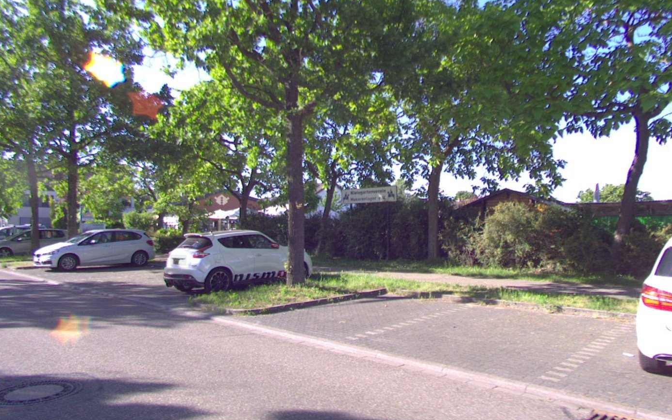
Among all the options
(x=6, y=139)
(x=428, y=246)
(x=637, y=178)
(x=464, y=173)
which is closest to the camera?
(x=637, y=178)

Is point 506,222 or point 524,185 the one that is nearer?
point 506,222

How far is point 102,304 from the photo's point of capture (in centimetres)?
1110

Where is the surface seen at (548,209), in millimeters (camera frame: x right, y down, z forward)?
(7109, -10, 15765)

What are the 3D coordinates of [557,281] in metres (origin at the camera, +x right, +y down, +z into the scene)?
(5.96, 1.87, 12.65)

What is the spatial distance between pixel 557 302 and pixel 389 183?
1409 cm

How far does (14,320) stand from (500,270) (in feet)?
39.7

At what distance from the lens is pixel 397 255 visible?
18782 millimetres

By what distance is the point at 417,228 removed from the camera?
1803 cm

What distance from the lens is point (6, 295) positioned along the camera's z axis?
41.0 feet

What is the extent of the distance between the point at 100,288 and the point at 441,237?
1075cm

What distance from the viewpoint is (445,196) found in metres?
20.2

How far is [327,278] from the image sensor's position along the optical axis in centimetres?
1399

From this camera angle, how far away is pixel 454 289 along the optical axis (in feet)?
37.7

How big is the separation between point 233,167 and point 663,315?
66.6ft

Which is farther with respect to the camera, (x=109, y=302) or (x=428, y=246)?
(x=428, y=246)

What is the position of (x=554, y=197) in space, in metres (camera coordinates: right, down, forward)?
(8.35, -0.45, 17.97)

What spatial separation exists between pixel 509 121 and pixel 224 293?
24.1 ft

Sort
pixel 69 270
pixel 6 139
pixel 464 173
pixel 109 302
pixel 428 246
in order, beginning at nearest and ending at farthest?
pixel 109 302, pixel 428 246, pixel 69 270, pixel 464 173, pixel 6 139

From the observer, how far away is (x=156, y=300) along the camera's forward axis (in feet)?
36.8

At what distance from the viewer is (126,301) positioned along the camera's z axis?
37.5 ft

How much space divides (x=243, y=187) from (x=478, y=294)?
68.1 feet
